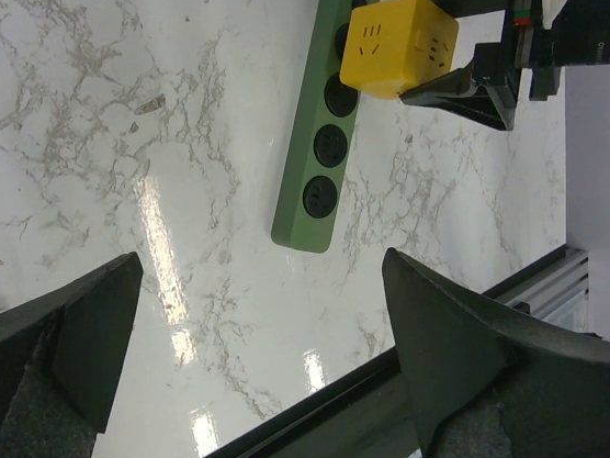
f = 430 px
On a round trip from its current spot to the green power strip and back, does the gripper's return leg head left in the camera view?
Yes.

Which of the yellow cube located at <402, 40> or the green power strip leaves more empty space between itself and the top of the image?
The green power strip.

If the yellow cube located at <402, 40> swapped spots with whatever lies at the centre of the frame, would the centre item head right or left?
Right.

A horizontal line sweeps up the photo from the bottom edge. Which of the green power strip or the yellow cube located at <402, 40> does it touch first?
The green power strip.

